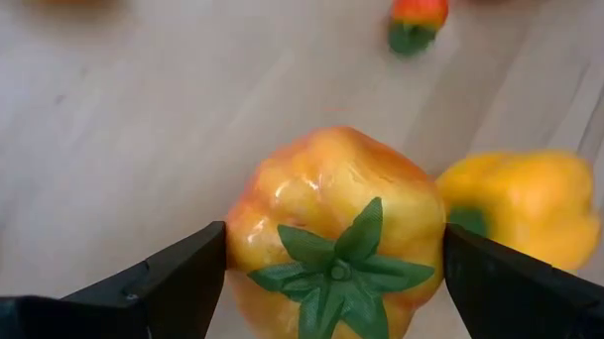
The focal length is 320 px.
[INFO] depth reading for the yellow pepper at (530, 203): 14.5 centimetres
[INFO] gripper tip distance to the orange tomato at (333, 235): 2.1 centimetres
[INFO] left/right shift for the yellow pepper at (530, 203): Right: 9.7 centimetres
